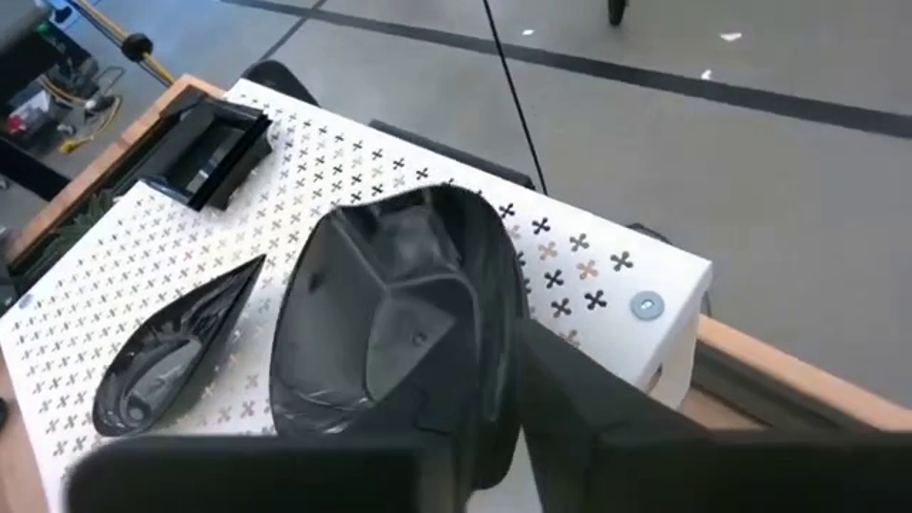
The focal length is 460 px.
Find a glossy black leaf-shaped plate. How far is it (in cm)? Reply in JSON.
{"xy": [160, 372], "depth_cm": 19.6}
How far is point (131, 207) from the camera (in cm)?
29.1
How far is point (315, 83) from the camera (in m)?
2.21
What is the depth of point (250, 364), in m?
0.19
